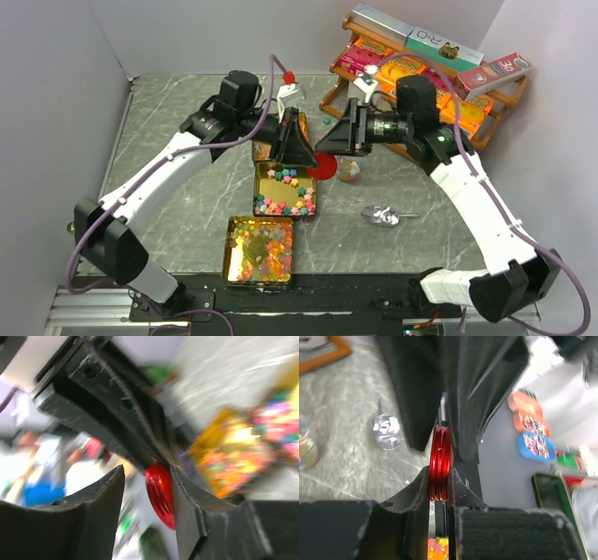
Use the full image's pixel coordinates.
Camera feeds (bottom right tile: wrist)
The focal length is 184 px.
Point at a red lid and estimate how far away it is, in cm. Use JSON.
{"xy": [440, 452], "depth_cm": 12.7}
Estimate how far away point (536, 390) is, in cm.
104.1
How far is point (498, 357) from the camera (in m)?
0.10
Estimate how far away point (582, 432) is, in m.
1.40
